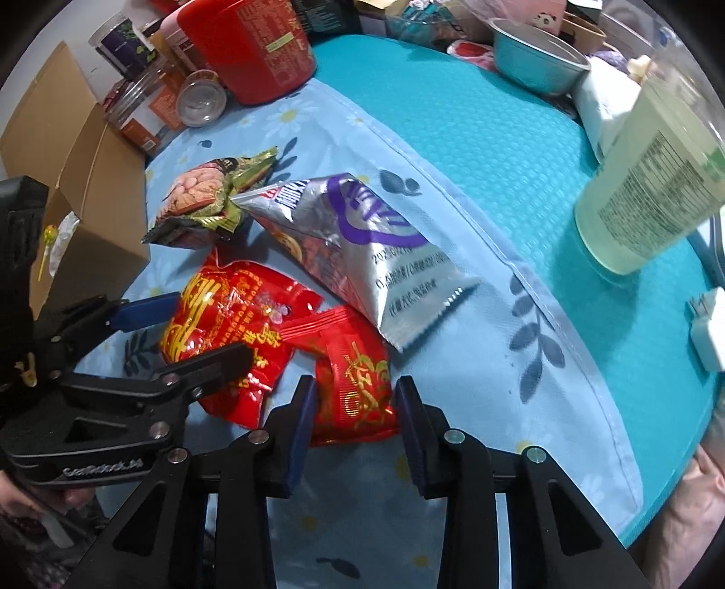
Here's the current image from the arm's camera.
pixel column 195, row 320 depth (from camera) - 130 millimeters
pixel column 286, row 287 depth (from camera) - 145 millimeters
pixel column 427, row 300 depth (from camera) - 107 millimeters
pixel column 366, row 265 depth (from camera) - 105 millimeters
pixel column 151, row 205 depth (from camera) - 223 millimeters
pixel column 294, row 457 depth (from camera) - 72 millimeters
